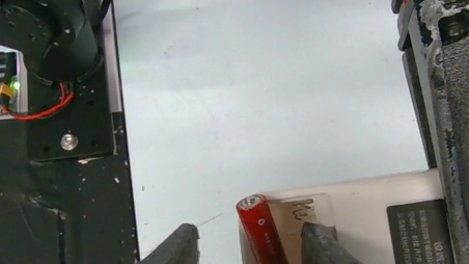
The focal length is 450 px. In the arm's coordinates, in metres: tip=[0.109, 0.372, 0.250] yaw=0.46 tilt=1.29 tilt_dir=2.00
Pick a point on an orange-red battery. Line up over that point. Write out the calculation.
Orange-red battery: pixel (255, 214)
Spot straight below the gripper: (250, 231)
Error right in the picture ≈ 0.000 m
Error up in the picture ≈ 0.002 m
Picture right, in the arm's axes = (cos(yaw), sin(yaw)) = (cos(0.46), sin(0.46)) = (0.896, 0.444)
Picture up, in the arm's axes = (-sin(yaw), cos(yaw)) = (-0.444, 0.896)
Move = error right × picture right + error up × picture up = 0.000 × (0.896, 0.444) + 0.002 × (-0.444, 0.896) = (-0.001, 0.002) m
Target = tip + move = (0.109, 0.372) + (-0.001, 0.002) = (0.108, 0.374) m
Length of the move = √((-0.001)² + 0.002²) = 0.002 m
Lined up to begin with (within 0.02 m)? 0.002 < 0.02, so yes
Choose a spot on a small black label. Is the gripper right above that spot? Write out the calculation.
Small black label: pixel (417, 219)
Spot straight below the gripper: (250, 231)
Error right in the picture ≈ 0.047 m
Error up in the picture ≈ -0.001 m
Picture right, in the arm's axes = (cos(yaw), sin(yaw)) = (cos(0.46), sin(0.46)) = (0.896, 0.444)
Picture up, in the arm's axes = (-sin(yaw), cos(yaw)) = (-0.444, 0.896)
Move = error right × picture right + error up × picture up = 0.047 × (0.896, 0.444) + (-0.001) × (-0.444, 0.896) = (0.043, 0.020) m
Target = tip + move = (0.109, 0.372) + (0.043, 0.020) = (0.152, 0.392) m
Length of the move = √(0.043² + 0.020²) = 0.047 m
Lined up (within 0.02 m)? 0.047 ≥ 0.02, so no
